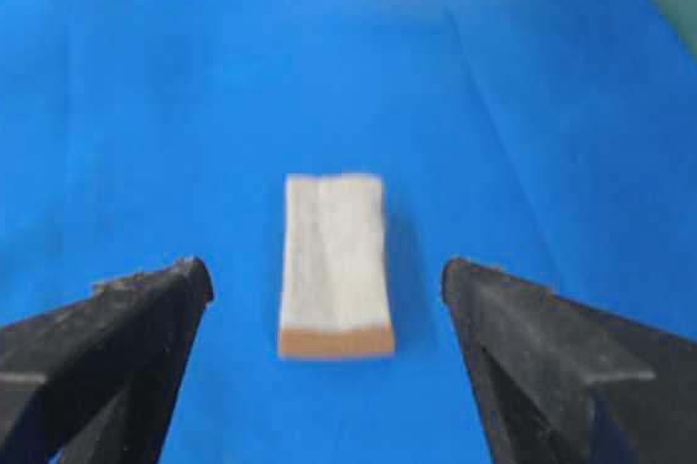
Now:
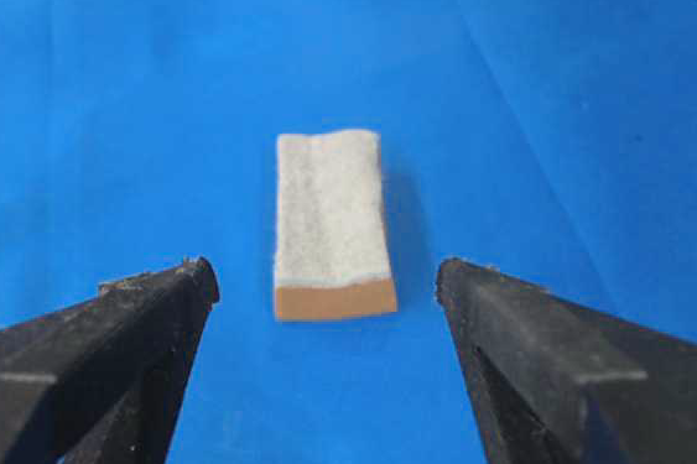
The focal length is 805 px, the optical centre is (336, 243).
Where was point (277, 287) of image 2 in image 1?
[283, 327]
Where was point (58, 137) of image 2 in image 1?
[75, 168]
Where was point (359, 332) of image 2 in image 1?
[359, 373]
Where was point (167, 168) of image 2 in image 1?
[180, 204]
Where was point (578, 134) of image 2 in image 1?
[572, 185]
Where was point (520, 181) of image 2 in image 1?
[515, 230]
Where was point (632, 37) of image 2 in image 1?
[626, 89]
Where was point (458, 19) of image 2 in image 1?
[461, 63]
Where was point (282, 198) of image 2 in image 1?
[290, 242]
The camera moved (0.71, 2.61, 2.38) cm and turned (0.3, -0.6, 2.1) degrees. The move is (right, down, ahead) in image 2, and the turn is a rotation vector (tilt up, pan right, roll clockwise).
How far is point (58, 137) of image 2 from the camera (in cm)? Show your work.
Same point in image 1: (75, 168)
Lens distortion: small
With the camera's turn undone = (75, 168) rotated by (-0.3, 0.6, -2.1) degrees = (82, 182)
Parallax in y = 182 - 137 = 45 px
Pixels from centre = 182 - 243 = -61 px
Depth = (focal length × move down - pixels from centre × move ahead) / parallax = (805 × 2.61 - (-61) × 2.38) / 45 = (2101.05 - (-145.18)) / 45 = 2246.23 / 45 = 49.9 cm
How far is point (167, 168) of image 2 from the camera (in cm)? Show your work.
Same point in image 1: (180, 204)
Lens distortion: small
With the camera's turn undone = (180, 204) rotated by (-0.3, 0.6, -2.1) degrees = (188, 214)
Parallax in y = 214 - 168 = 46 px
Pixels from centre = 214 - 243 = -29 px
Depth = (focal length × move down - pixels from centre × move ahead) / parallax = (805 × 2.61 - (-29) × 2.38) / 46 = (2101.05 - (-69.02)) / 46 = 2170.07 / 46 = 47.2 cm
